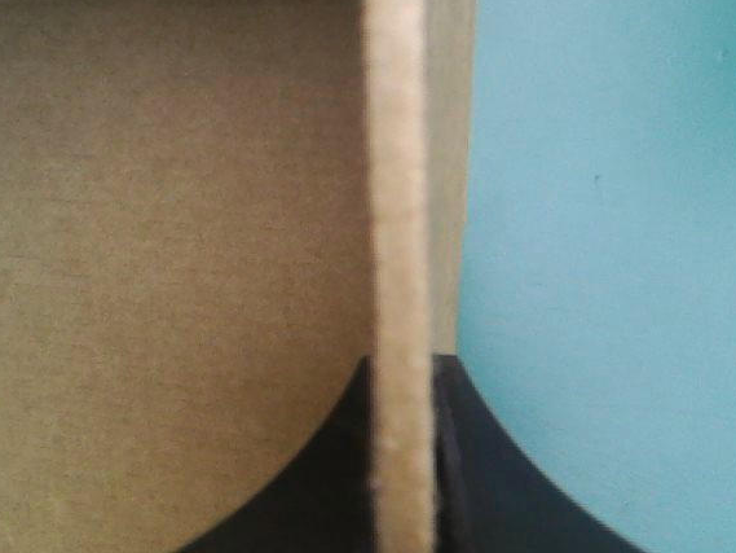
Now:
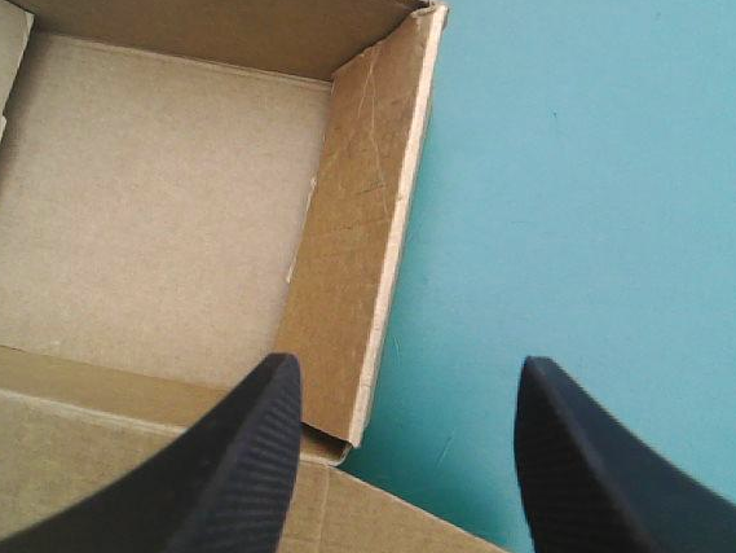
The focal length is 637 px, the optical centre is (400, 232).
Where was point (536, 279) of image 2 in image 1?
[597, 382]
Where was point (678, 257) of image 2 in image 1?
out of view
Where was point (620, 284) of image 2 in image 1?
[702, 391]
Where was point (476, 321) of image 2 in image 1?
[524, 434]
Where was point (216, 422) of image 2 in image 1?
on the gripper
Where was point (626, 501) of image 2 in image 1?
on the gripper
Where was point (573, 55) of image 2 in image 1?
[642, 106]
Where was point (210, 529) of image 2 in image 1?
on the gripper
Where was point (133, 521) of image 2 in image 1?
on the gripper
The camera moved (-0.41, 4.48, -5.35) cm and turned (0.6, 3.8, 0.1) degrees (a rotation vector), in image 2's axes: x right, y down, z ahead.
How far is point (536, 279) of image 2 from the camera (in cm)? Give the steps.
In image 1: (597, 382)
Lens distortion: small
Without the rotation = (597, 382) rotated by (-0.6, -3.8, -0.1) degrees = (552, 386)
Parallax in y = 386 - 279 = 107 px
Pixels from centre = 386 - 232 = 154 px
Depth = (focal length * move down - pixels from centre * move ahead) / parallax = (637 * 4.48 - 154 * (-5.35)) / 107 = (2853.76 - (-823.9)) / 107 = 3677.66 / 107 = 34.4 cm
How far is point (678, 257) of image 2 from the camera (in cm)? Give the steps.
In image 1: out of view, so can't triangulate
Estimated depth ≈ 34.5 cm
